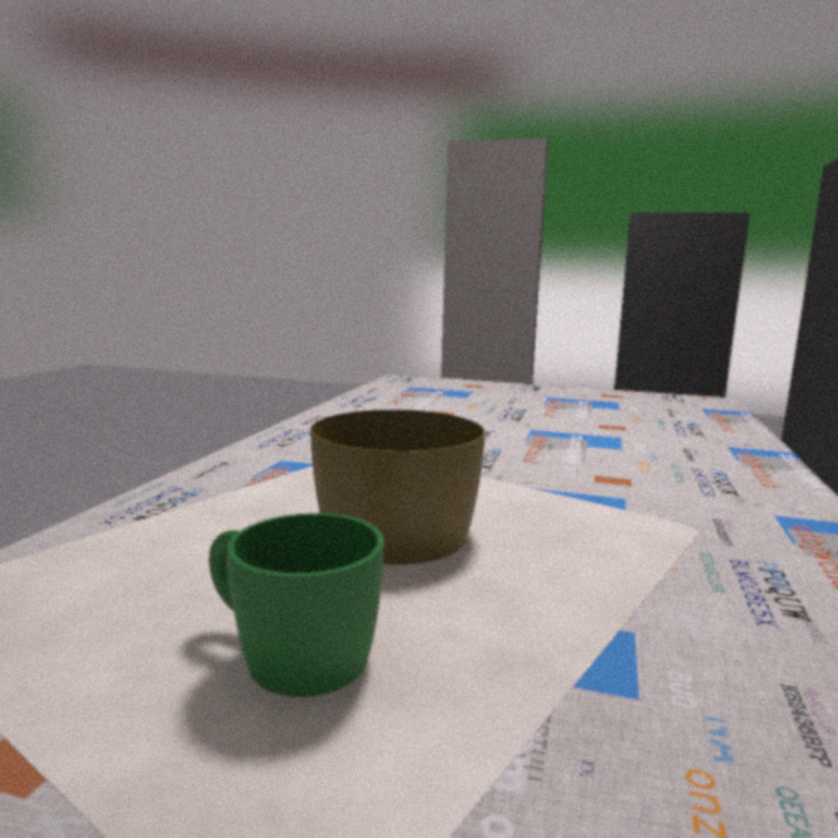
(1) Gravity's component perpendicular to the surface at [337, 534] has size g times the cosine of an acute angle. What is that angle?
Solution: 89 deg
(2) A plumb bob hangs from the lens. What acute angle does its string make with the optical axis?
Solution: 77 deg
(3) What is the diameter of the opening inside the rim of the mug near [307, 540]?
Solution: 0.066 m
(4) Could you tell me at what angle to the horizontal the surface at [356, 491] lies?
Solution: 85 deg
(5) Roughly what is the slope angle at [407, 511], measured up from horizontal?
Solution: 83 deg
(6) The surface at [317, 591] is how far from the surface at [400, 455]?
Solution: 0.135 m
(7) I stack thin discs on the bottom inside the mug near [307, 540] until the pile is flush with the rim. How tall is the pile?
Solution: 0.060 m
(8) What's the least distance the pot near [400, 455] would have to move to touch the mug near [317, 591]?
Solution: 0.065 m
